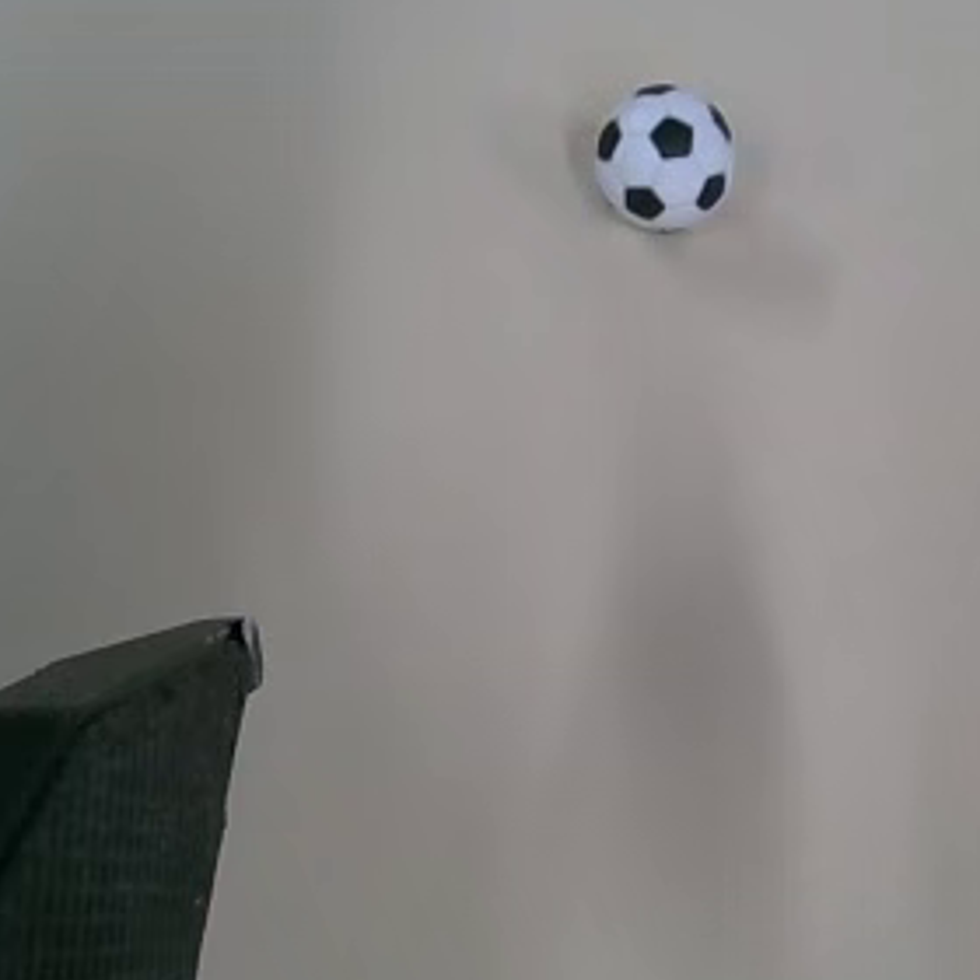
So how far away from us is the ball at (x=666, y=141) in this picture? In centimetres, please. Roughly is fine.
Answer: It's 22 centimetres away.
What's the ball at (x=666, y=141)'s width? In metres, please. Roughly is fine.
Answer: Close to 0.02 metres.
